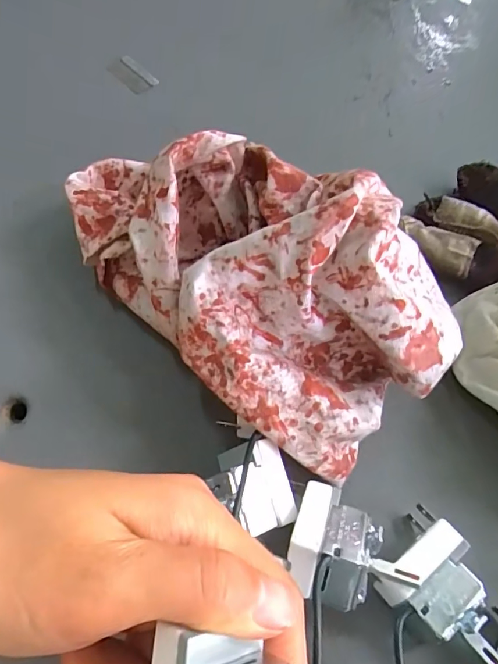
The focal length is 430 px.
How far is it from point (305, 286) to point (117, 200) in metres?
0.12

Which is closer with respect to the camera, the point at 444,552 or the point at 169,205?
the point at 444,552

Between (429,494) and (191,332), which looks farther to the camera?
(429,494)

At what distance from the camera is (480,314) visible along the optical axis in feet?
0.74

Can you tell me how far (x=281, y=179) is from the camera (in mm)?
203

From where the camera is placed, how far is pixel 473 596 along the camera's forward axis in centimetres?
16.4

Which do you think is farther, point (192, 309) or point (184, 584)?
point (192, 309)

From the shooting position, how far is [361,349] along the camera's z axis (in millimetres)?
209

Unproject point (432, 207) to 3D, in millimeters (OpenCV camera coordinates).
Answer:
(117, -80, 274)

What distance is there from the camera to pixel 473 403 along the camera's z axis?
0.23m

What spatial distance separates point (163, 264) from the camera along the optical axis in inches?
8.03

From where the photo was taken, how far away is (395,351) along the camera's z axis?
180mm

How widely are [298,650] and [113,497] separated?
67 millimetres

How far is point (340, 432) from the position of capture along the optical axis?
18.3cm

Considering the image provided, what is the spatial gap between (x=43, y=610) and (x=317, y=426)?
115mm

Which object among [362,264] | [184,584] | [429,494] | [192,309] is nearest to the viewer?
[184,584]

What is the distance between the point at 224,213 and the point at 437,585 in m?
0.19

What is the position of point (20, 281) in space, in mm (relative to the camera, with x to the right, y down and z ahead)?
(-138, -31, 259)

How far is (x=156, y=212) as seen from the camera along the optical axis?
20.3 centimetres

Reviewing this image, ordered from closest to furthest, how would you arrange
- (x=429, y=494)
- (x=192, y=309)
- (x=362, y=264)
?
1. (x=362, y=264)
2. (x=192, y=309)
3. (x=429, y=494)

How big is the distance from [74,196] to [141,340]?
8.6cm

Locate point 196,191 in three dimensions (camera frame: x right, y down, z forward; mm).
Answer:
(-28, -77, 234)

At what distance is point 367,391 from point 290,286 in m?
0.07
